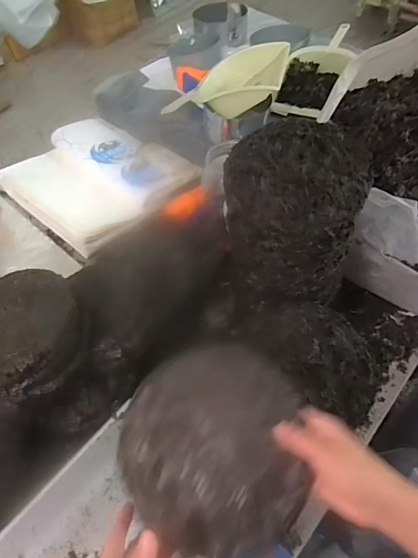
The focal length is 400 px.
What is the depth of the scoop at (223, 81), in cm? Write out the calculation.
Endpoints: (161, 113), (290, 49)
Physical size ≈ 36.9 cm
Size in the image = sqrt((290 - 161)^2 + (113 - 49)^2) = 144 px
Distance from the camera = focal length * physical size / size in the image = 400 * 36.9 / 144 = 102.5 cm
